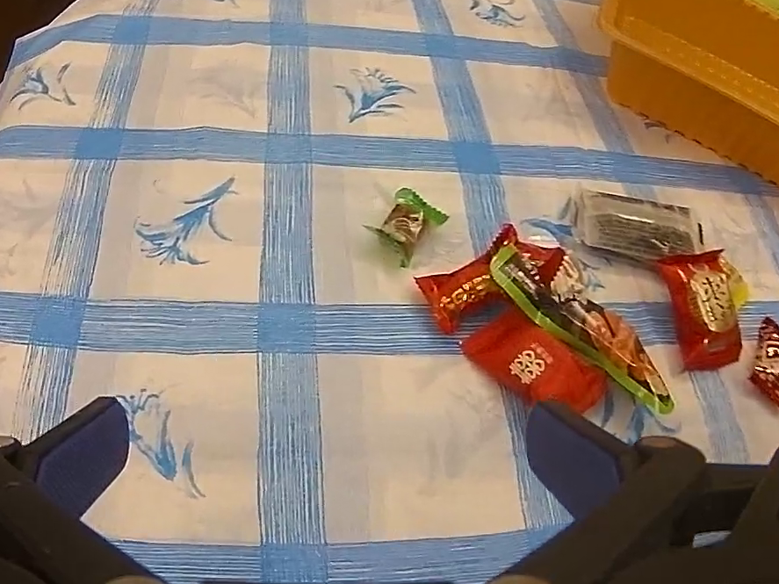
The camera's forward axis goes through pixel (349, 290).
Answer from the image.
Could you estimate the x, y, z coordinates of the red candy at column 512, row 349 relative to the camera? I'd like them in cm, and the axes are x forward, y left, z up.
[29.2, -8.5, -4.8]
